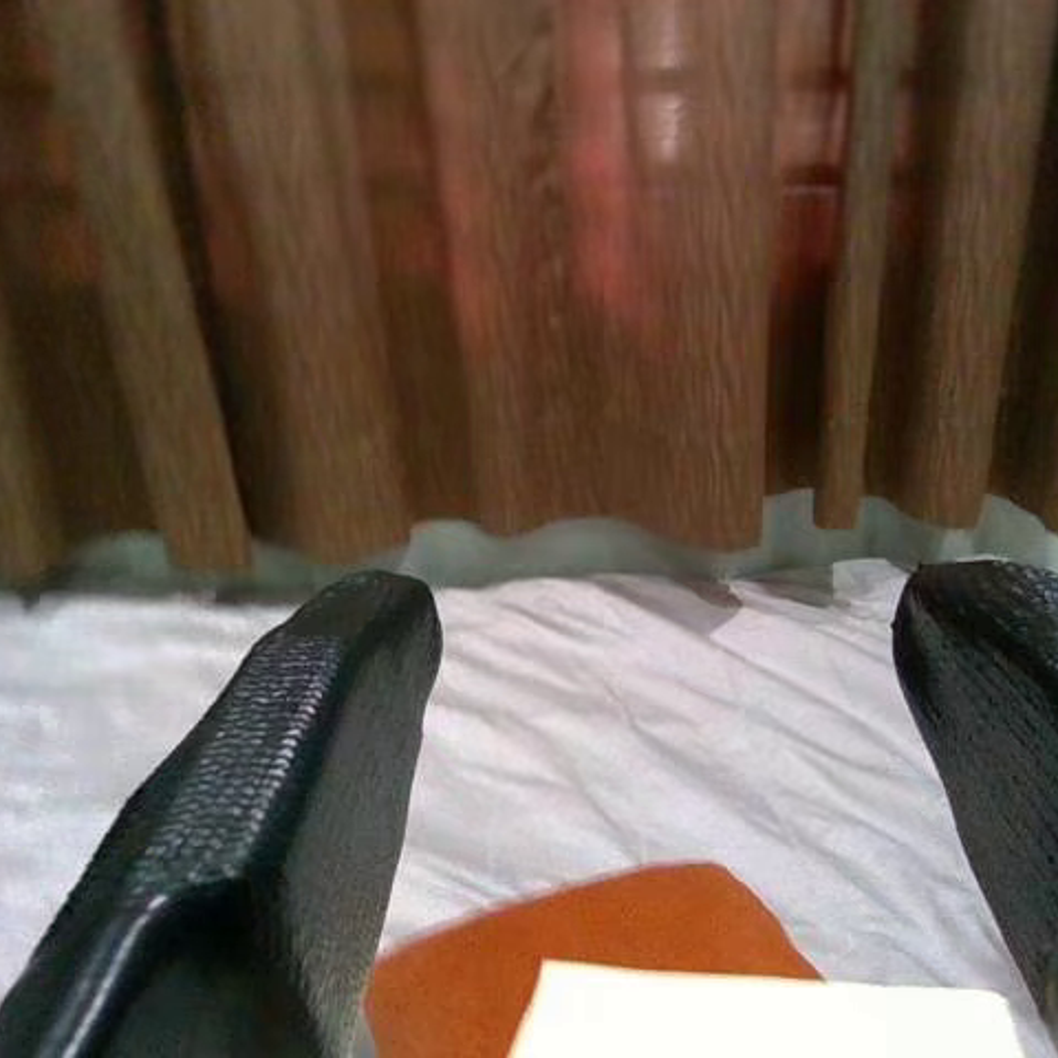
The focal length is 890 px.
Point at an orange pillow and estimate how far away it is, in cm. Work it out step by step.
Location: (450, 992)
Edge pixels: (369, 1014), (771, 912)
Size in pixels = √((771 − 369)² + (1014 − 912)²) = 415 px
Actual size ≈ 22.3 cm
Distance from the camera = focal length × actual size ÷ size in pixels = 890 × 22.3 ÷ 415 = 47.8 cm
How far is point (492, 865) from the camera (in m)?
0.613
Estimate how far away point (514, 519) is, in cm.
93.8
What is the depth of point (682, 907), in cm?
48.9
